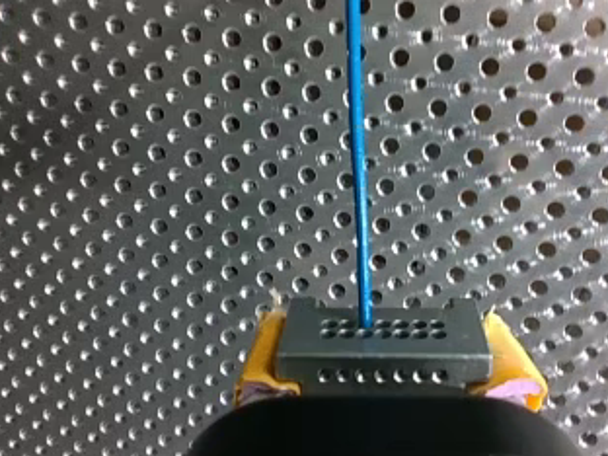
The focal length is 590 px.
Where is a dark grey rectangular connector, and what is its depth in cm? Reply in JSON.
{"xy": [421, 353], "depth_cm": 11.2}
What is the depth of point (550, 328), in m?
0.293
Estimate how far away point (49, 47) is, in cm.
29.5
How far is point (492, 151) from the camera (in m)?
0.270
